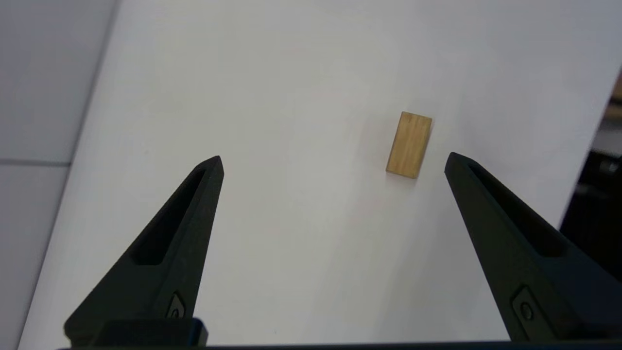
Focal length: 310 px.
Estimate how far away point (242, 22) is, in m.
0.366
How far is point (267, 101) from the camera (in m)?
0.359
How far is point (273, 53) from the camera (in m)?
0.358
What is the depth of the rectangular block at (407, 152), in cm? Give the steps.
Physical size ≈ 5.9 cm
Edges: (401, 175), (418, 114)
Size in the image = sqrt((418 - 401)^2 + (175 - 114)^2) = 63 px
Distance = focal length * physical size / size in the image = 310 * 5.9 / 63 = 29.0 cm
